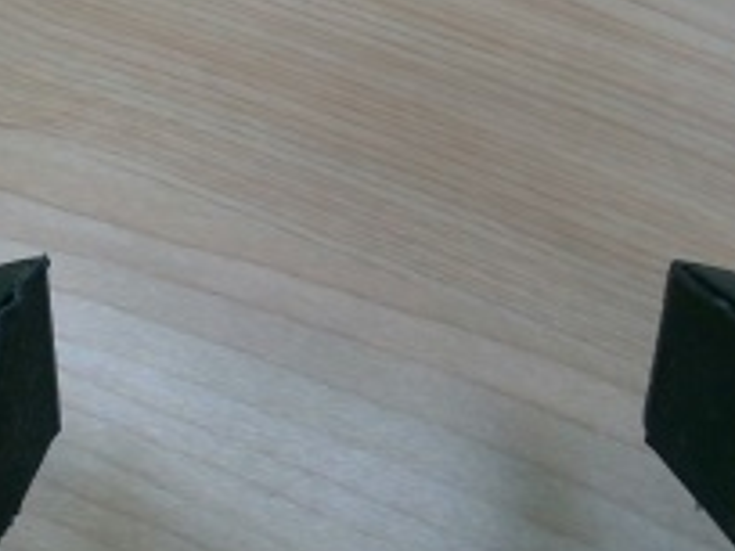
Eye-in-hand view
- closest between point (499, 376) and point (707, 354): point (707, 354)
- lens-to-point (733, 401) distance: 85mm
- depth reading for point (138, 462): 119mm
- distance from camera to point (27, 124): 145mm
